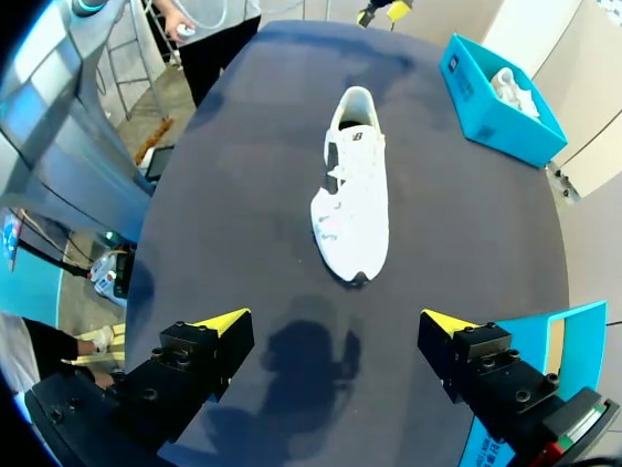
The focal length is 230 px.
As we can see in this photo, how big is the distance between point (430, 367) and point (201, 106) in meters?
0.707

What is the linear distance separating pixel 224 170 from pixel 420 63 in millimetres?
661

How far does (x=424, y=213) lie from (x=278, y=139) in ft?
0.980

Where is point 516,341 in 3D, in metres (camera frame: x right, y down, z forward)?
(0.377, 0.209, 0.272)

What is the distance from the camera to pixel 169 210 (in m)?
0.374

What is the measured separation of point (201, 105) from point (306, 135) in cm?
29.4

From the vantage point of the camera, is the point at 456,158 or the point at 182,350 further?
the point at 456,158

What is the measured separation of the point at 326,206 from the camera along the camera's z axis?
1.016 ft

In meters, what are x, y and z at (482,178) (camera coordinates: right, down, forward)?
(0.362, -0.117, 0.388)

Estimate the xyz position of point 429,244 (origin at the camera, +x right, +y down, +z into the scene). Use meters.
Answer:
(0.193, 0.018, 0.347)

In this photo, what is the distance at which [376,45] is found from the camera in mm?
558

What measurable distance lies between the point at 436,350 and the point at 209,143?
0.489m

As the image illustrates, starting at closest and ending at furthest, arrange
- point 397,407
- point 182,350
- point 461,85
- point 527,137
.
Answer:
1. point 182,350
2. point 397,407
3. point 527,137
4. point 461,85

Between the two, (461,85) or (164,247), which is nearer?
(164,247)

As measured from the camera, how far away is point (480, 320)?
11.81 inches

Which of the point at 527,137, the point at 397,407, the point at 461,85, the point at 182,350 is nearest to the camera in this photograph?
the point at 182,350

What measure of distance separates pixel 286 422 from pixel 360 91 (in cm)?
52.8

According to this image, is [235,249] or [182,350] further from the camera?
[235,249]

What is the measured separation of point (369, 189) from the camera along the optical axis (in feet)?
0.949

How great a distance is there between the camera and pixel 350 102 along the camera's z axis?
0.341 meters

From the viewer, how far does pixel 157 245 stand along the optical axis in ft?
1.159

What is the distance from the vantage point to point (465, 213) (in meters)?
0.363

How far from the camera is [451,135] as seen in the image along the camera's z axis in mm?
425
